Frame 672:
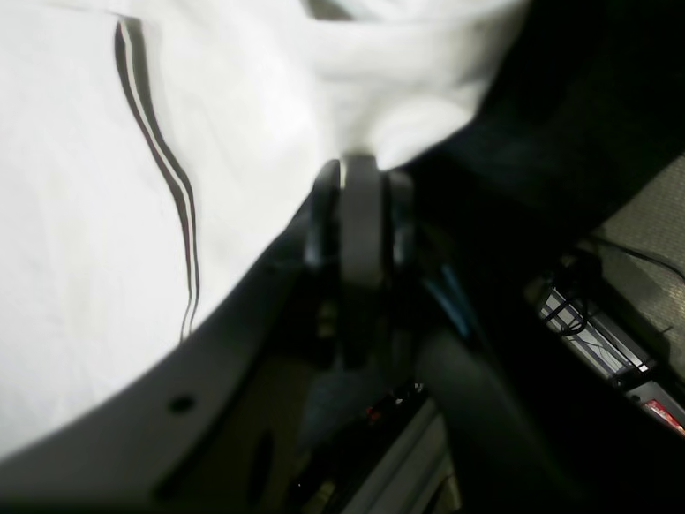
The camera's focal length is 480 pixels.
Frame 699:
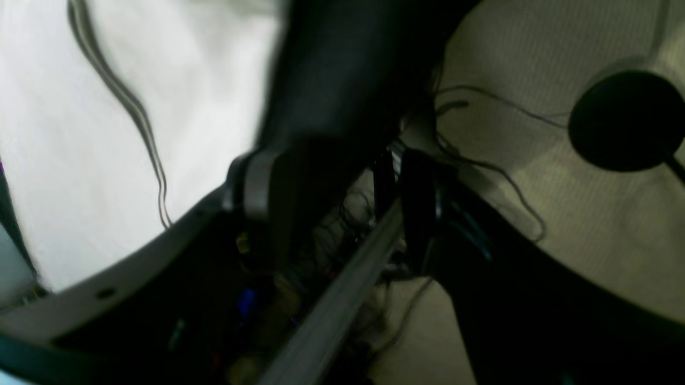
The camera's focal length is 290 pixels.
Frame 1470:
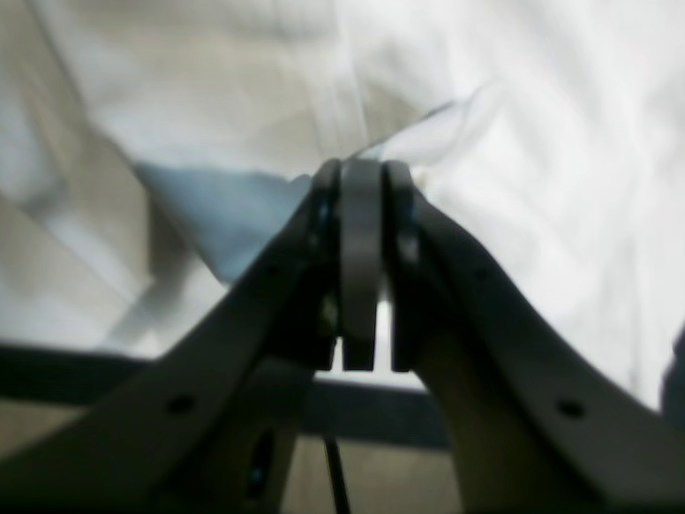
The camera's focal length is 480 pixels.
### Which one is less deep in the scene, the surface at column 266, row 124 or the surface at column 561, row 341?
The surface at column 561, row 341.

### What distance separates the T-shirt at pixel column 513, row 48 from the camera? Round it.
6 inches.

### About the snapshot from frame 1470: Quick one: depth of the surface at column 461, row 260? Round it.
3 inches.

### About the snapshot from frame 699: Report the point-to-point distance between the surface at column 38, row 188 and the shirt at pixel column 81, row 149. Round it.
7 inches.

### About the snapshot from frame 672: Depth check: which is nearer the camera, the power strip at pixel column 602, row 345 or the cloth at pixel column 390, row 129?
The cloth.

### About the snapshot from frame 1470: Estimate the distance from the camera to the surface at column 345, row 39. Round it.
6 inches.

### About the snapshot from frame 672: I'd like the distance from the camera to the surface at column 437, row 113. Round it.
4 inches.

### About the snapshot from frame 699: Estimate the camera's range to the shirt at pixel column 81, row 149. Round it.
9 inches.

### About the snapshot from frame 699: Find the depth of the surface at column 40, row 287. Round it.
22 inches.

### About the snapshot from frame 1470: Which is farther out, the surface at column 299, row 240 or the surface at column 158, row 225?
The surface at column 158, row 225.

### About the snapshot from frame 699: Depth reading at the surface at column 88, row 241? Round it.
13 inches.

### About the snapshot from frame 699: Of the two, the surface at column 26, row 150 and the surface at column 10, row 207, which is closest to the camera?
The surface at column 26, row 150.

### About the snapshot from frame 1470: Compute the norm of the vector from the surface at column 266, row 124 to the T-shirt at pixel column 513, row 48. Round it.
3 inches.

